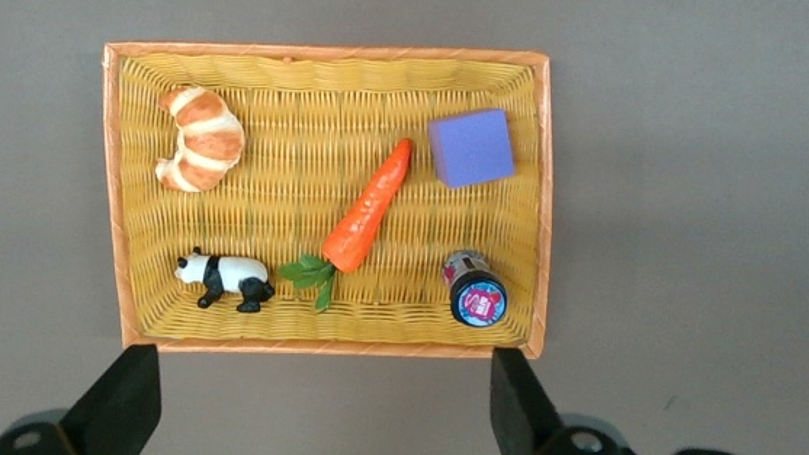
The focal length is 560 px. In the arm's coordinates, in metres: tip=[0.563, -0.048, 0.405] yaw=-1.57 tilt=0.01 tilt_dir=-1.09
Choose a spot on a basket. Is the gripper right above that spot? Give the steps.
Basket: at (324, 111)
Spot straight below the gripper: (346, 196)
Error right in the picture ≈ -0.020 m
Error up in the picture ≈ 0.086 m
Picture right, in the arm's axes = (cos(yaw), sin(yaw)) = (cos(-1.57), sin(-1.57)) = (0.001, -1.000)
Picture up, in the arm's axes = (-sin(yaw), cos(yaw)) = (1.000, 0.001)
Move = error right × picture right + error up × picture up = -0.020 × (0.001, -1.000) + 0.086 × (1.000, 0.001) = (0.086, 0.020) m
Goal = tip + move = (0.563, -0.048) + (0.086, 0.020) = (0.649, -0.028) m
Distance to move = √(0.086² + 0.020²) = 0.088 m
Lined up (within 0.02 m)? 0.088 ≥ 0.02, so no
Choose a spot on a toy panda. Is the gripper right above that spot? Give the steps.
Toy panda: at (225, 274)
Spot straight below the gripper: (346, 196)
Error right in the picture ≈ -0.119 m
Error up in the picture ≈ -0.070 m
Picture right, in the arm's axes = (cos(yaw), sin(yaw)) = (cos(-1.57), sin(-1.57)) = (0.001, -1.000)
Picture up, in the arm's axes = (-sin(yaw), cos(yaw)) = (1.000, 0.001)
Move = error right × picture right + error up × picture up = -0.119 × (0.001, -1.000) + (-0.070) × (1.000, 0.001) = (-0.070, 0.119) m
Goal = tip + move = (0.563, -0.048) + (-0.070, 0.119) = (0.493, 0.071) m
Distance to move = √((-0.070)² + 0.119²) = 0.138 m
Lined up (within 0.02 m)? 0.138 ≥ 0.02, so no
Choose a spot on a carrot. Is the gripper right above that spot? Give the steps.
Carrot: at (347, 244)
Spot straight below the gripper: (346, 196)
Error right in the picture ≈ 0.000 m
Error up in the picture ≈ -0.042 m
Picture right, in the arm's axes = (cos(yaw), sin(yaw)) = (cos(-1.57), sin(-1.57)) = (0.001, -1.000)
Picture up, in the arm's axes = (-sin(yaw), cos(yaw)) = (1.000, 0.001)
Move = error right × picture right + error up × picture up = 0.000 × (0.001, -1.000) + (-0.042) × (1.000, 0.001) = (-0.042, 0.000) m
Goal = tip + move = (0.563, -0.048) + (-0.042, 0.000) = (0.521, -0.048) m
Distance to move = √((-0.042)² + 0.000²) = 0.042 m
Lined up (within 0.02 m)? 0.042 ≥ 0.02, so no
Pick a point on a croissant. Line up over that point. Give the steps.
Croissant: at (212, 138)
Spot straight below the gripper: (346, 196)
Error right in the picture ≈ -0.120 m
Error up in the picture ≈ 0.062 m
Picture right, in the arm's axes = (cos(yaw), sin(yaw)) = (cos(-1.57), sin(-1.57)) = (0.001, -1.000)
Picture up, in the arm's axes = (-sin(yaw), cos(yaw)) = (1.000, 0.001)
Move = error right × picture right + error up × picture up = -0.120 × (0.001, -1.000) + 0.062 × (1.000, 0.001) = (0.062, 0.120) m
Goal = tip + move = (0.563, -0.048) + (0.062, 0.120) = (0.625, 0.072) m
Distance to move = √(0.062² + 0.120²) = 0.135 m
Lined up before the move (within 0.02 m)? 0.135 ≥ 0.02, so no
